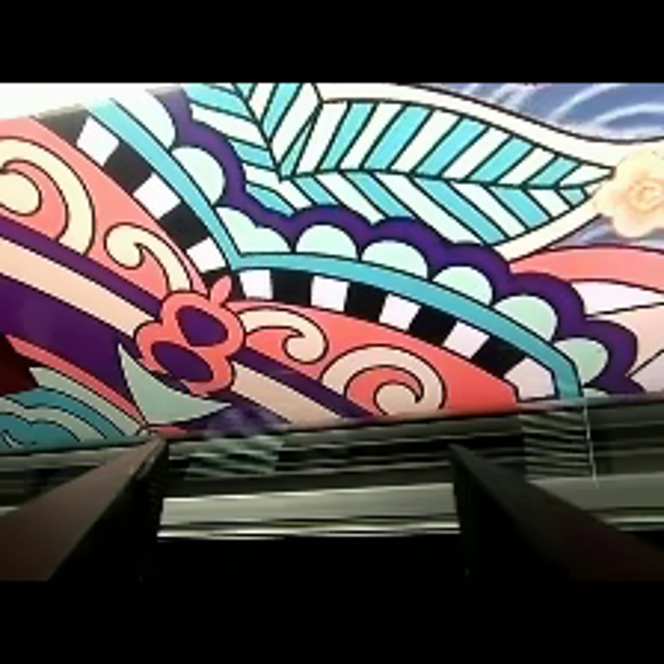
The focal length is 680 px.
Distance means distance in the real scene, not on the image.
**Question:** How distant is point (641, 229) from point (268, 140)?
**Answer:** Around 0.151 meters.

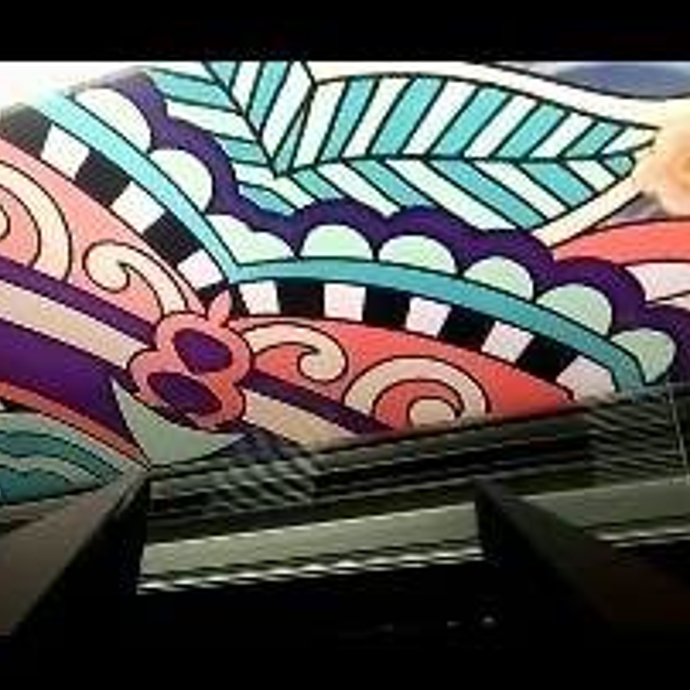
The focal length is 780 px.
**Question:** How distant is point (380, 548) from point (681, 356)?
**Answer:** Around 0.180 meters.

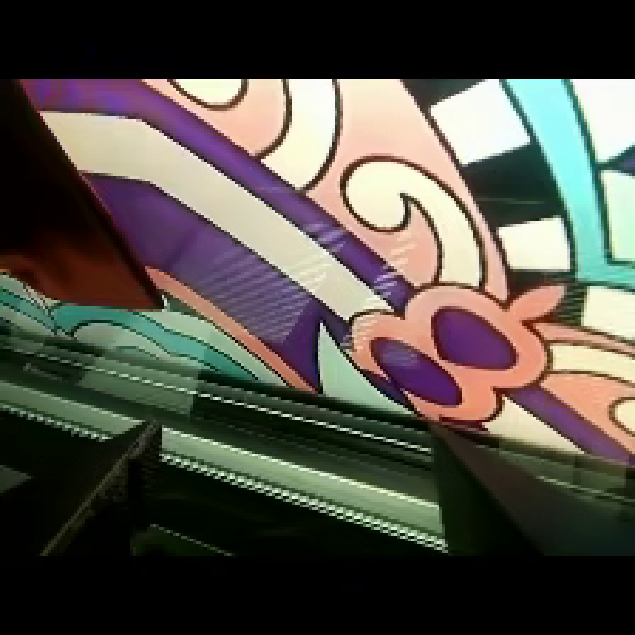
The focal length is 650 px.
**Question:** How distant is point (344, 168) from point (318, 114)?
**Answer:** Around 0.014 meters.

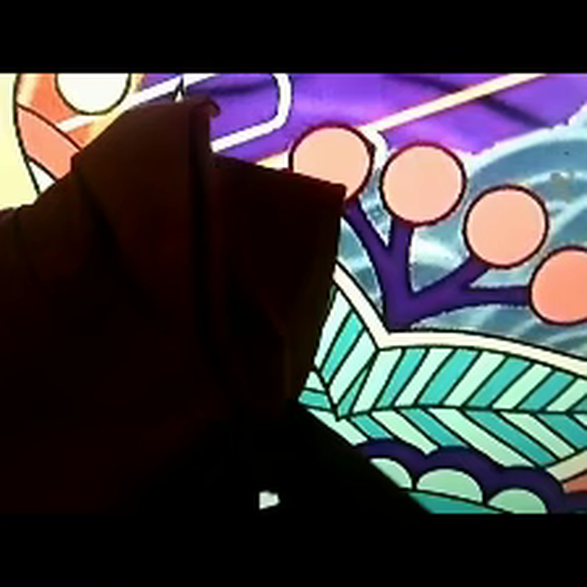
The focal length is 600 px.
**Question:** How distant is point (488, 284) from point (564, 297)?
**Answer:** Around 0.029 meters.

